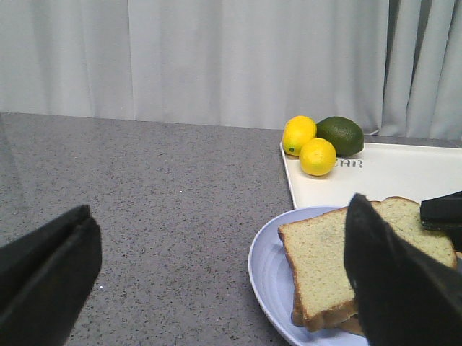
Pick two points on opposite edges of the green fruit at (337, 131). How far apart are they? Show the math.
Actual span ≈ 8.3 cm
Edge pixels: (324, 119), (359, 151)
Span in the image = sqrt((359 - 324)^2 + (151 - 119)^2) = 47 px
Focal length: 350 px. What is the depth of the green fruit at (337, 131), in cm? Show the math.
Distance from the camera = focal length * actual span / span in the image = 350 * 8.3 / 47 = 61.8 cm
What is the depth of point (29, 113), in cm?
76.5
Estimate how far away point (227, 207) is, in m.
0.489
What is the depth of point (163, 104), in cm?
74.9
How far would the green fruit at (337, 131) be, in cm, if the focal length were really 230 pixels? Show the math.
Distance from the camera = focal length * actual span / span in the image = 230 * 8.3 / 47 = 40.6 cm
